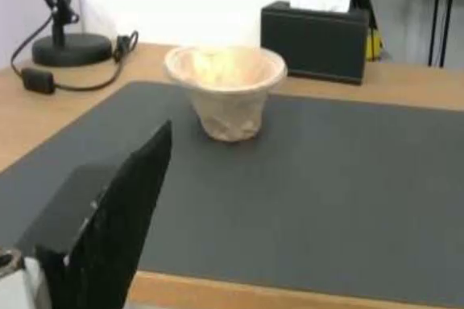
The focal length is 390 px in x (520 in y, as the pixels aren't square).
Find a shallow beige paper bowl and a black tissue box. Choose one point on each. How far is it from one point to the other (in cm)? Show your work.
Shallow beige paper bowl: at (236, 104), depth ≈ 44.4 cm
Black tissue box: at (322, 46), depth ≈ 72.5 cm
Difference across the image ≈ 15.7 cm
Depth difference = 72.5 - 44.4 = 28.1 cm
Straight-line distance = √(difference across the image² + depth difference²) = √(15.7² + 28.1²) = 32.2 cm
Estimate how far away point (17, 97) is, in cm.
59.0
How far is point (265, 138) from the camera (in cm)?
51.4
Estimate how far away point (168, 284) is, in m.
0.312
